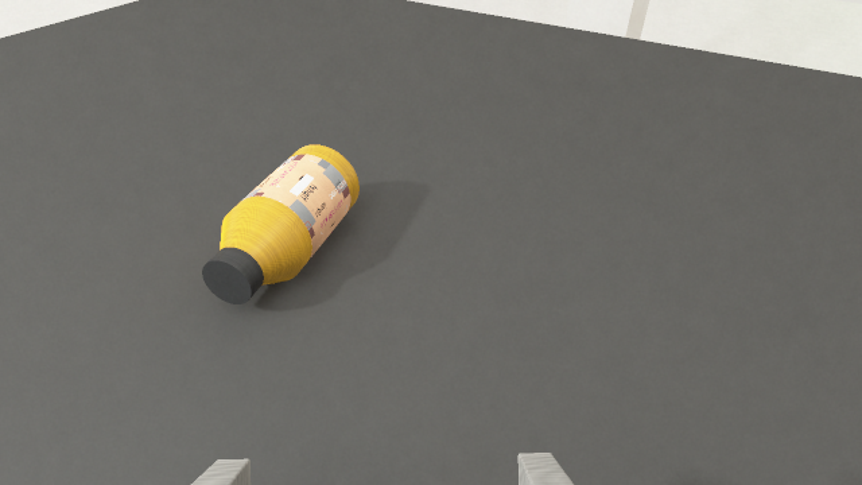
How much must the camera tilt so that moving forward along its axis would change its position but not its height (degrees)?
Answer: 36
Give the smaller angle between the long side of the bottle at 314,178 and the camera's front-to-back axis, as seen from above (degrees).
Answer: 16
